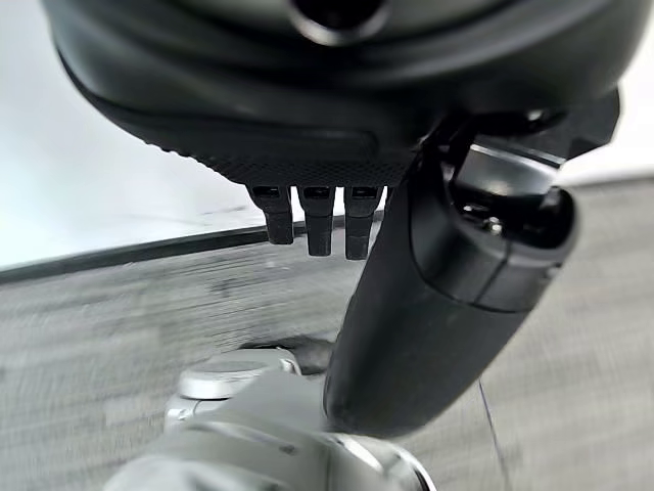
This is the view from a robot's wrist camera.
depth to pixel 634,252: 69.6 cm.
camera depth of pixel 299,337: 57.2 cm.
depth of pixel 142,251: 55.4 cm.
